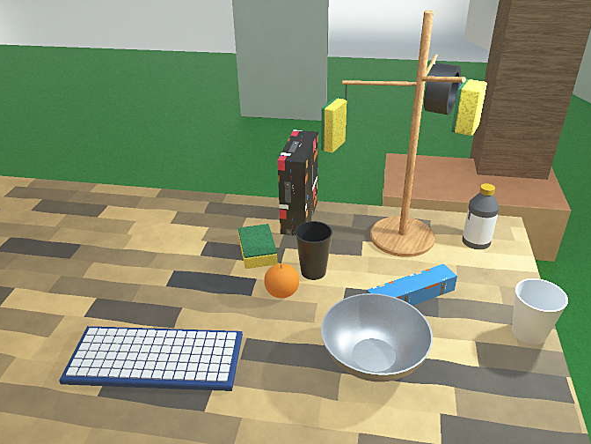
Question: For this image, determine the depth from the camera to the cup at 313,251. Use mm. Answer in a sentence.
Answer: Relative to the camera, the cup at 313,251 sits at a depth of 1100 millimeters.

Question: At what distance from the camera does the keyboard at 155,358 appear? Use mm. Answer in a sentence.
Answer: From the lens, the keyboard at 155,358 is about 958 millimeters away.

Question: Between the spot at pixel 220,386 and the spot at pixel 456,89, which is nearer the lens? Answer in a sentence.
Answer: Between the spot at pixel 220,386 and the spot at pixel 456,89, the nearer to the camera turns out to be the spot at pixel 220,386.

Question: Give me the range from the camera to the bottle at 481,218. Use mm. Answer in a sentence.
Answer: The estimated depth of the bottle at 481,218 from the camera is 1189 millimeters.

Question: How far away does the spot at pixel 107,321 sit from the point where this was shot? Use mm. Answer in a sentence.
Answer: The distance between the lens and the spot at pixel 107,321 is 1060 millimeters.

